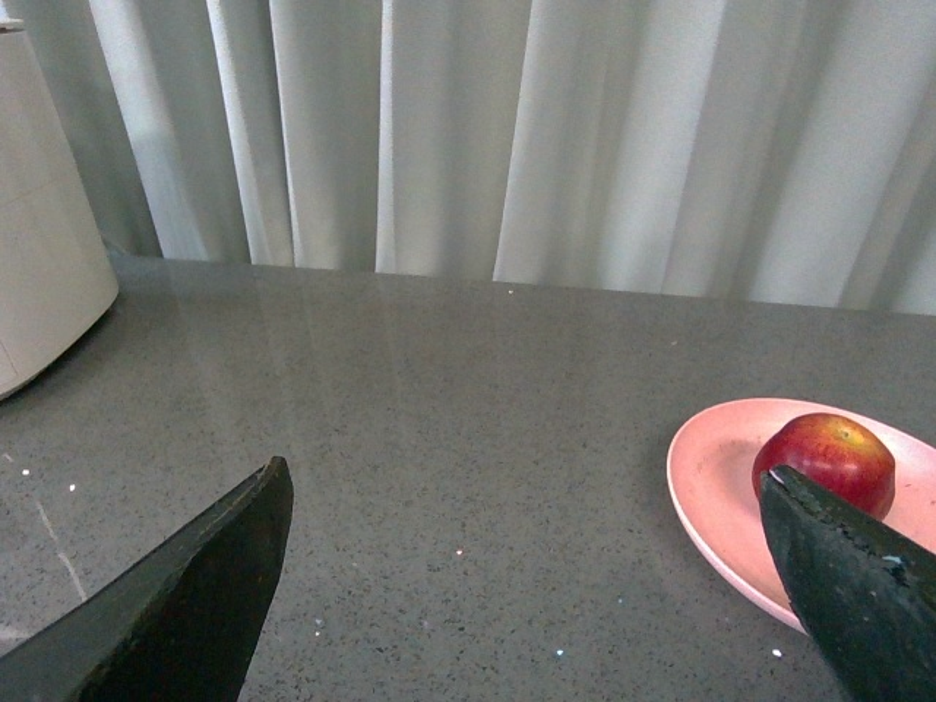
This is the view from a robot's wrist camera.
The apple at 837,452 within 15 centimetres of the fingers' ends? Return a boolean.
False

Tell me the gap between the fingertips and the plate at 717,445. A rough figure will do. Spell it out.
Forty-one centimetres.

